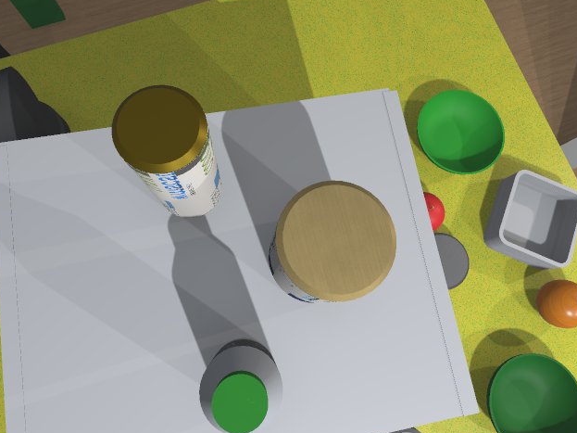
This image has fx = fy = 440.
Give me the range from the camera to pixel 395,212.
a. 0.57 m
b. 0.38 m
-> b.
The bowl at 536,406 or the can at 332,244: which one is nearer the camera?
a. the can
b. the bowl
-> a.
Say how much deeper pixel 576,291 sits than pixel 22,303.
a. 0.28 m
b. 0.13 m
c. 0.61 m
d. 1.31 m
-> a.
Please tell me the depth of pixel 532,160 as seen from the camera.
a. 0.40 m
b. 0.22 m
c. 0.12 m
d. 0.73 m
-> d.
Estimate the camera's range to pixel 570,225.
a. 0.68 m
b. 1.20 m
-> a.
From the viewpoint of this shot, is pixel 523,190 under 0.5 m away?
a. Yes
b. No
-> b.
